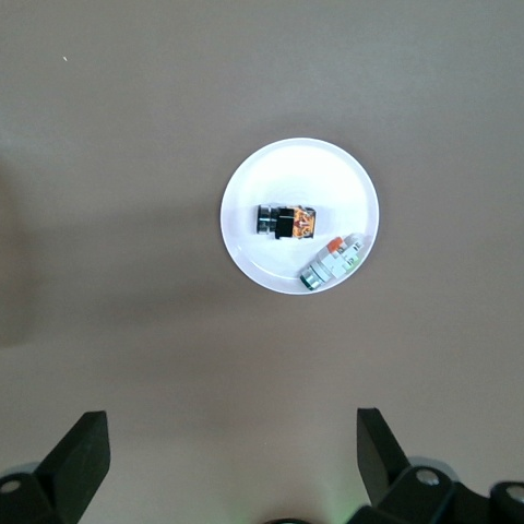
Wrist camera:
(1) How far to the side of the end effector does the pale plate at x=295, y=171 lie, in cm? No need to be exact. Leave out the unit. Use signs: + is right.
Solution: +5
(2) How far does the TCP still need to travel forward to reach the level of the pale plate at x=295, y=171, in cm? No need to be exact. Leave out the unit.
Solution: 35
